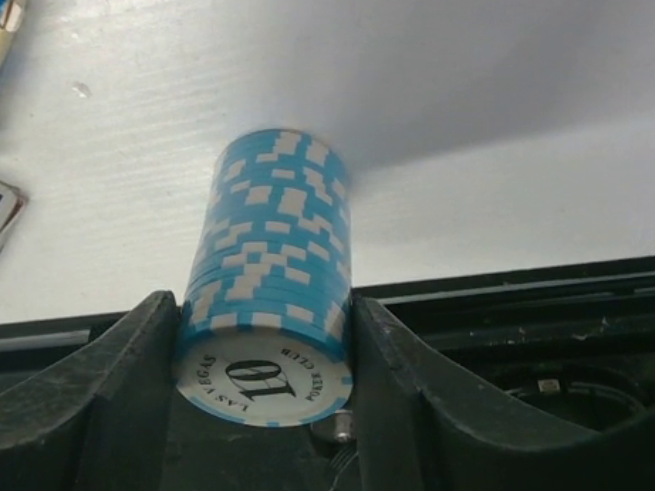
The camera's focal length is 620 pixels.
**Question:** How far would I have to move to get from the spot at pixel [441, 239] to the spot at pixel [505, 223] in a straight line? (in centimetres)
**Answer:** 2

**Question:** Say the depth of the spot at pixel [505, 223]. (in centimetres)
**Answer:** 19

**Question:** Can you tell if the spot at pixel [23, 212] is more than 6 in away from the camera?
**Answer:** Yep.

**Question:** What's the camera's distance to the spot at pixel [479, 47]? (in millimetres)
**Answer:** 151

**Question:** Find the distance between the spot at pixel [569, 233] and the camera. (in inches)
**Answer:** 8

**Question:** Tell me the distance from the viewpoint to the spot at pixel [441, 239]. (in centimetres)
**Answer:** 20

